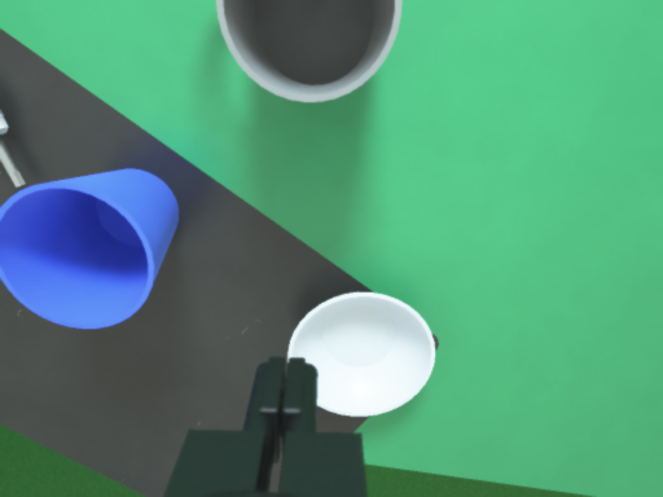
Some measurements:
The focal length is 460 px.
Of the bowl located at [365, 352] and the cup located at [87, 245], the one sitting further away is the bowl.
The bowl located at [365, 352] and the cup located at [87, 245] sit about 229 mm from each other.
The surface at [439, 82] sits 314 mm from the camera.
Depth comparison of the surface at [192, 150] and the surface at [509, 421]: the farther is the surface at [509, 421].
